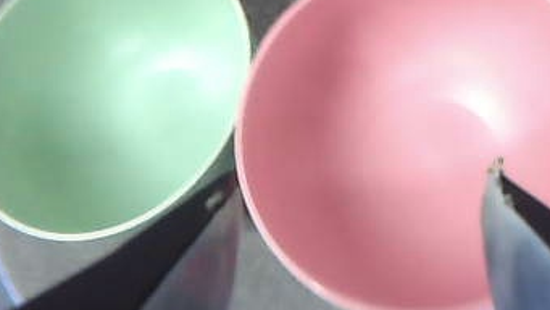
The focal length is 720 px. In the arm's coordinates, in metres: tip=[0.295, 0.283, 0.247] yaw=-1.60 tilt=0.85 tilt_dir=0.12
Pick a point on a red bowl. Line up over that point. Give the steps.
Red bowl: at (426, 126)
Spot straight below the gripper: (425, 303)
Offset right in the image ≈ -0.003 m
Offset up in the image ≈ 0.092 m
Image right, in the arm's axes = (cos(yaw), sin(yaw)) = (cos(-1.60), sin(-1.60)) = (-0.029, -1.000)
Image up, in the arm's axes = (-sin(yaw), cos(yaw)) = (1.000, -0.029)
Move = offset right × image right + offset up × image up = -0.003 × (-0.029, -1.000) + 0.092 × (1.000, -0.029) = (0.092, 0.000) m
Goal = tip + move = (0.295, 0.283) + (0.092, 0.000) = (0.387, 0.283) m
Length of the move = √(0.092² + 0.000²) = 0.092 m
Lined up before moving (within 0.02 m)? 0.092 ≥ 0.02, so no
